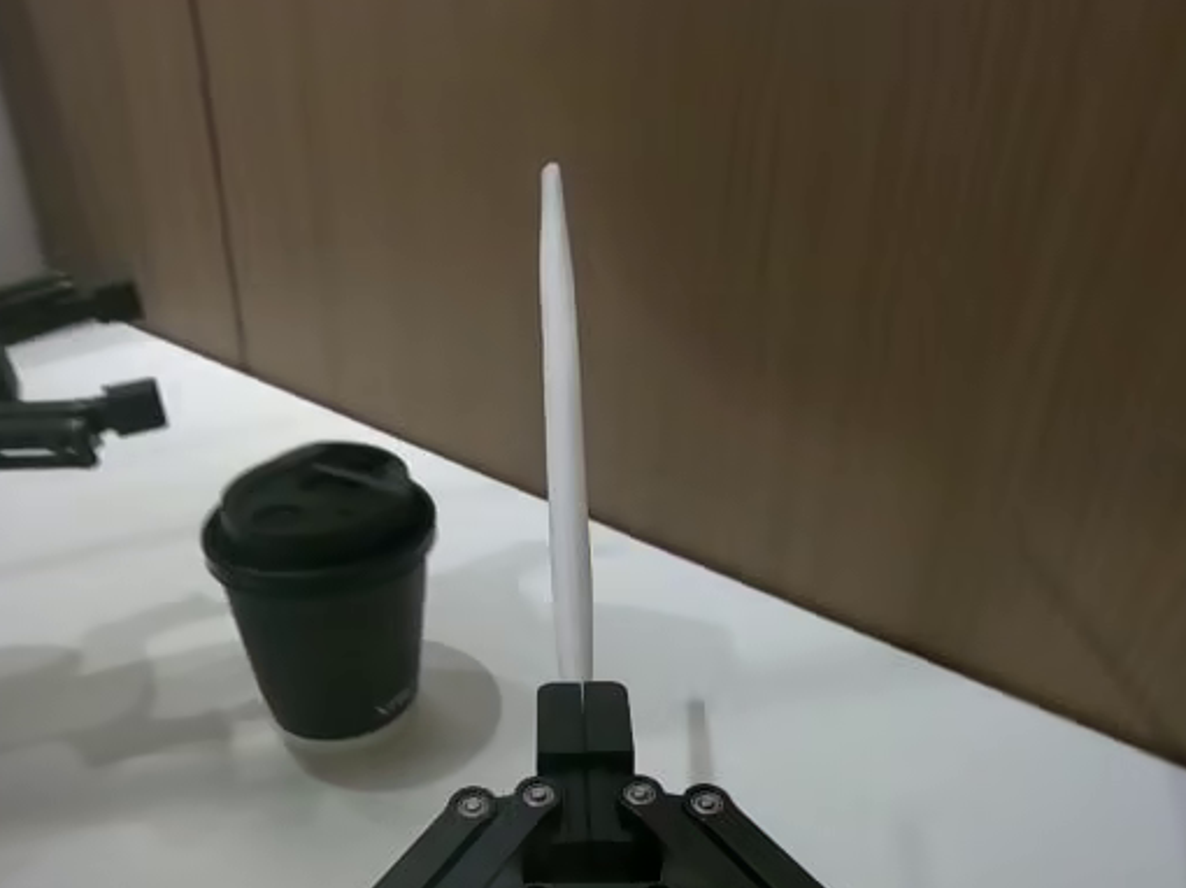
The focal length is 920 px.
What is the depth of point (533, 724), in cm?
38.6
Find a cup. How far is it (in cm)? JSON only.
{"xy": [329, 610], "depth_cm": 31.8}
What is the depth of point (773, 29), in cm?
36.6
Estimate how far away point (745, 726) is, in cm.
38.5
